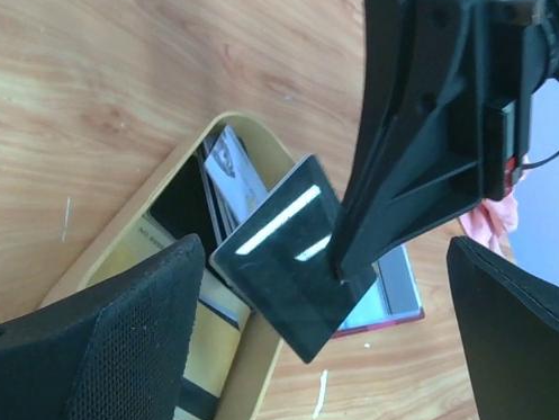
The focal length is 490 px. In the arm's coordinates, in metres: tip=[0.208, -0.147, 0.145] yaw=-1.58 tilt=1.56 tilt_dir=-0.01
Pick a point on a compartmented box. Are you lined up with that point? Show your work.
Compartmented box: pixel (92, 269)
Going straight down, the gripper lands at: (236, 284)
Offset right in the picture ≈ -0.028 m
Offset up in the picture ≈ 0.012 m
Picture right, in the arm's axes = (cos(yaw), sin(yaw)) = (cos(-1.58), sin(-1.58)) = (-0.009, -1.000)
Picture up, in the arm's axes = (-sin(yaw), cos(yaw)) = (1.000, -0.009)
Move = offset right × picture right + offset up × picture up = -0.028 × (-0.009, -1.000) + 0.012 × (1.000, -0.009) = (0.012, 0.028) m
Target = tip + move = (0.208, -0.147) + (0.012, 0.028) = (0.220, -0.119) m
Length of the move = √(0.012² + 0.028²) = 0.030 m
Lined up (within 0.02 m)? 0.030 ≥ 0.02, so no
